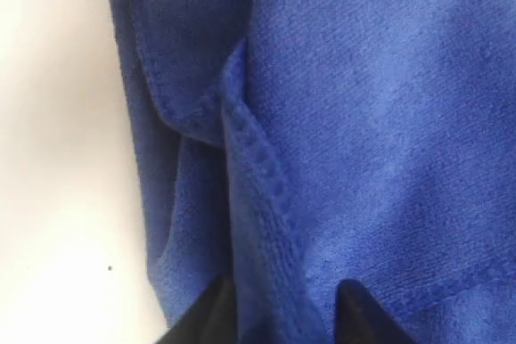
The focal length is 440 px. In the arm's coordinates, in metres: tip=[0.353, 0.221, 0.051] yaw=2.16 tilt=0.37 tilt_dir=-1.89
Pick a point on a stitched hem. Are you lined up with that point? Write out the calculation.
Stitched hem: pixel (258, 187)
Where the gripper would land: (282, 311)
Offset right in the image ≈ -0.003 m
Offset up in the image ≈ 0.035 m
Image right, in the arm's axes = (cos(yaw), sin(yaw)) = (cos(2.16), sin(2.16)) = (-0.556, 0.831)
Image up, in the arm's axes = (-sin(yaw), cos(yaw)) = (-0.831, -0.556)
Move = offset right · image right + offset up · image up = -0.003 · (-0.556, 0.831) + 0.035 · (-0.831, -0.556) = (-0.027, -0.022) m
Goal = tip + move = (0.353, 0.221) + (-0.027, -0.022) = (0.326, 0.199) m
Length of the move = √((-0.027)² + (-0.022)²) = 0.035 m
Lined up (within 0.02 m)? 0.035 ≥ 0.02, so no
